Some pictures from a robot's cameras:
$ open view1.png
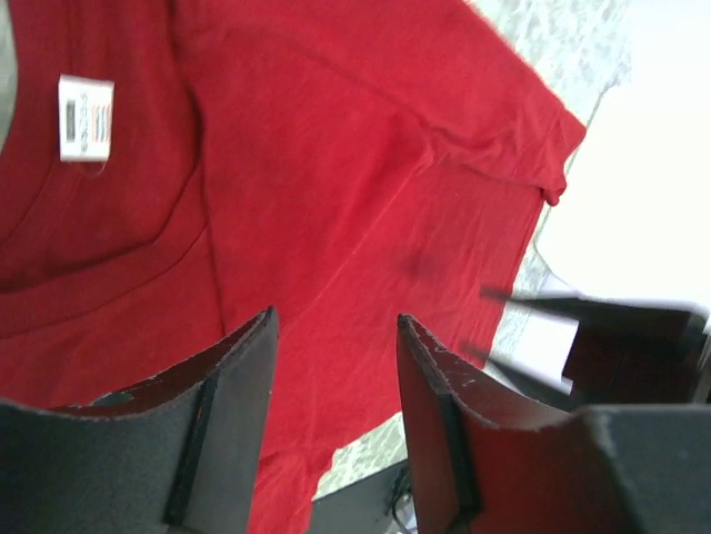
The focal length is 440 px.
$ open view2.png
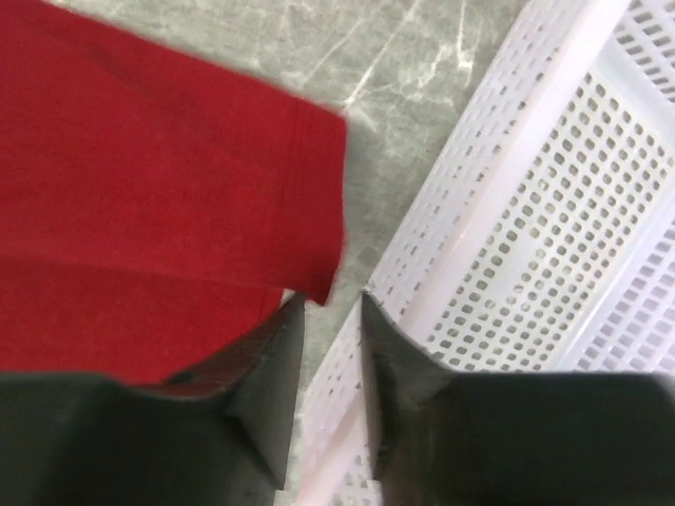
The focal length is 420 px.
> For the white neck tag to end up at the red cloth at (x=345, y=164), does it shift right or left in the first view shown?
Right.
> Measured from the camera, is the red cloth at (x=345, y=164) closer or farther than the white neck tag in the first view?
Farther.
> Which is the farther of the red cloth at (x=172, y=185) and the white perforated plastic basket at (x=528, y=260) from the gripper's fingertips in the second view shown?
The white perforated plastic basket.
